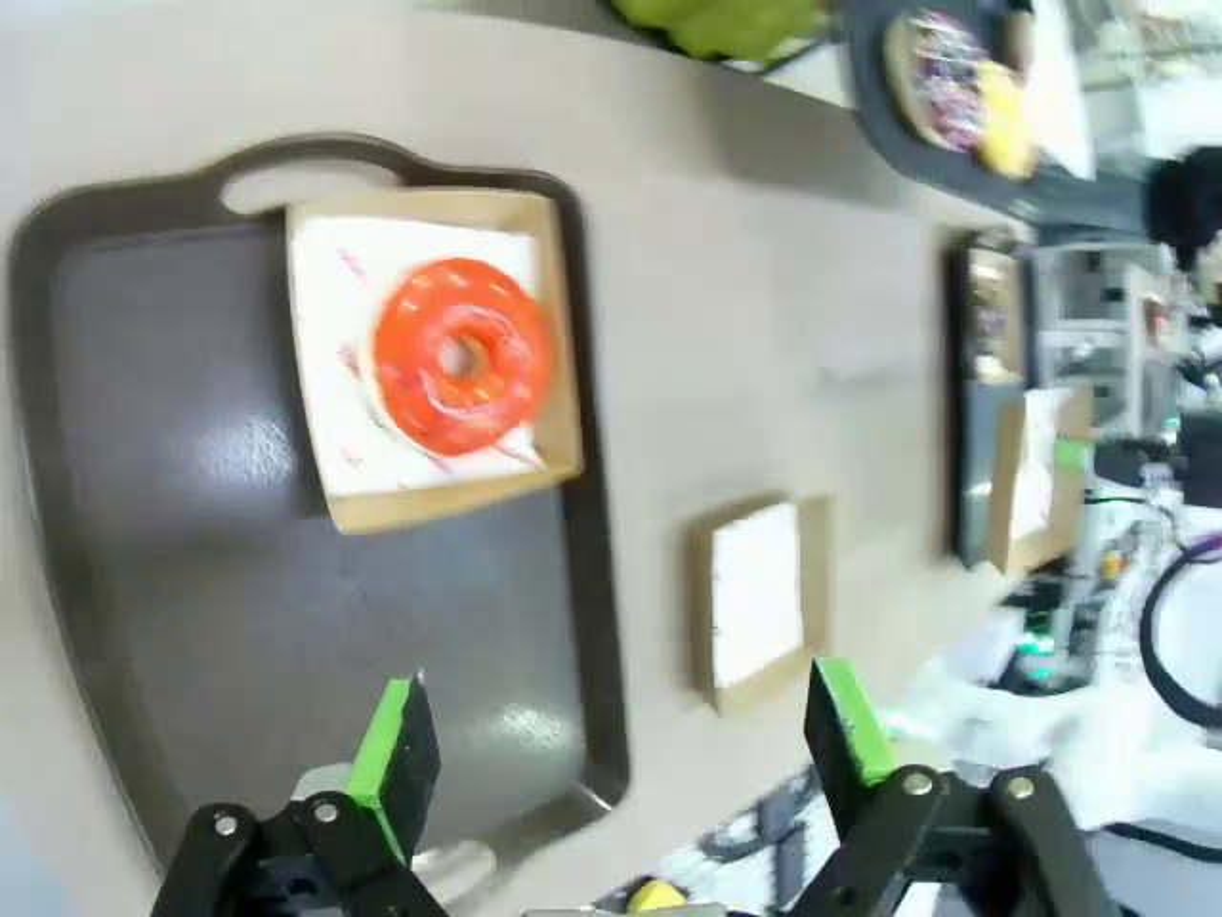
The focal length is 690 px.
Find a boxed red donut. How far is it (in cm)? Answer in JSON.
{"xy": [430, 297], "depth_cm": 29.6}
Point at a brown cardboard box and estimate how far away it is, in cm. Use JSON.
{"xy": [732, 698], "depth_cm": 49.7}
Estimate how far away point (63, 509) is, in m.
0.23
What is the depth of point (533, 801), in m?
0.40
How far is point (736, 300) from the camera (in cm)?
46.9
